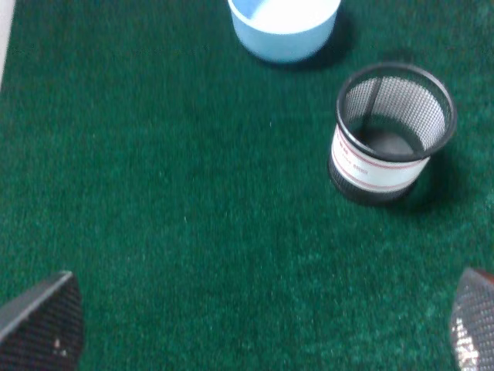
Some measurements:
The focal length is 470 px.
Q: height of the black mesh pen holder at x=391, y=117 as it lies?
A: 95 mm
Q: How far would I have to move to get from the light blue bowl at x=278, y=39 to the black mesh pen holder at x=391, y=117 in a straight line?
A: 130 mm
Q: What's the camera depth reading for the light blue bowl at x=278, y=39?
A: 447 mm
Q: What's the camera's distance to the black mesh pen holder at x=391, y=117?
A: 421 mm
